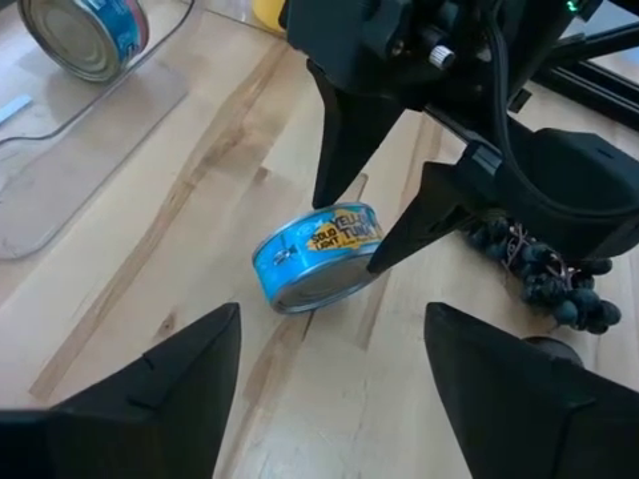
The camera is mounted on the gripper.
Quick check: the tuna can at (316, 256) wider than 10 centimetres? No
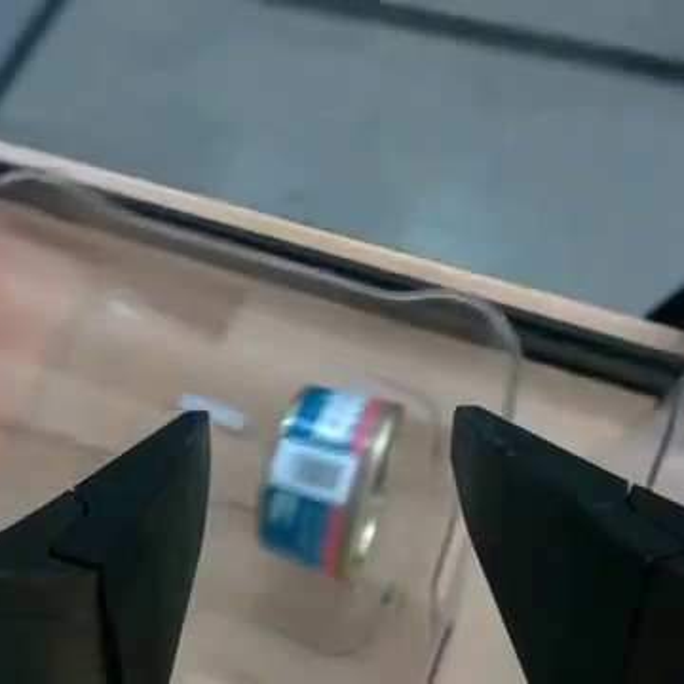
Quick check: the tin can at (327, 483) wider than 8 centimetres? No
